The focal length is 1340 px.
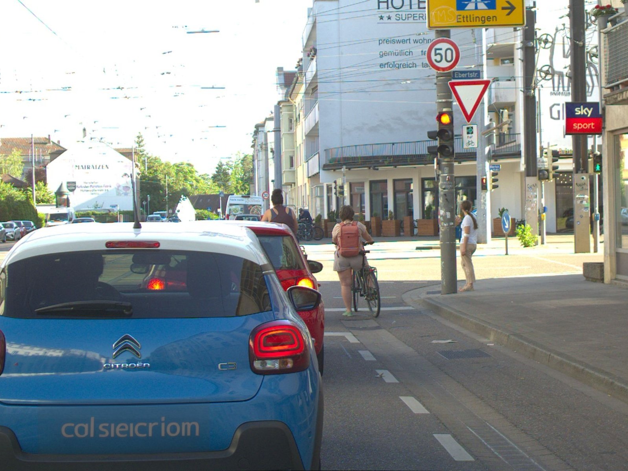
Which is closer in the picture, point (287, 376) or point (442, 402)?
point (287, 376)

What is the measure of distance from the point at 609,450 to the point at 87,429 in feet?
13.7

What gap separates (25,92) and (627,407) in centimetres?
3300

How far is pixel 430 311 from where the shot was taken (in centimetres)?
2079

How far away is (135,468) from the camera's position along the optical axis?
5.51 m

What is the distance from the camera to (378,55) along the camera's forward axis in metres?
73.8

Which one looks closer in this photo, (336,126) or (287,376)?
(287,376)

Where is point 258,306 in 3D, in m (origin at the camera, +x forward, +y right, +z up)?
(5.84, -0.24, -0.31)

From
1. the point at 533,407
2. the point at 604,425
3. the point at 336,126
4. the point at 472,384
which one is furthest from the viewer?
the point at 336,126

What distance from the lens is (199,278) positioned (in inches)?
227

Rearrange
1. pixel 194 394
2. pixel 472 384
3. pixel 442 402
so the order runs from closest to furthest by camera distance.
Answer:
pixel 194 394
pixel 442 402
pixel 472 384

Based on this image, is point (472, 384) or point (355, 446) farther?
point (472, 384)

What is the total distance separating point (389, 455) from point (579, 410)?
2.42m

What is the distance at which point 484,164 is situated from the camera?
6805 centimetres

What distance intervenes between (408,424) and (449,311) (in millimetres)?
10288

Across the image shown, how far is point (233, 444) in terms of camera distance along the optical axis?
5537 mm

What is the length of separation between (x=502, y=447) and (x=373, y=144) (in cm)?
6515

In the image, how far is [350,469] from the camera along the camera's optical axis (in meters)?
8.14

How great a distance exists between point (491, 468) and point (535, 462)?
0.39 meters

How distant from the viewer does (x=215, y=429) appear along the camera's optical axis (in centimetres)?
556

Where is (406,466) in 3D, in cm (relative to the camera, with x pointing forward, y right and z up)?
(829, 57, -141)

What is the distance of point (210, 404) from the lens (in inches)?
220

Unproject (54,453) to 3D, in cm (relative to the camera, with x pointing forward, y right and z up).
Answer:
(552, -106, -89)
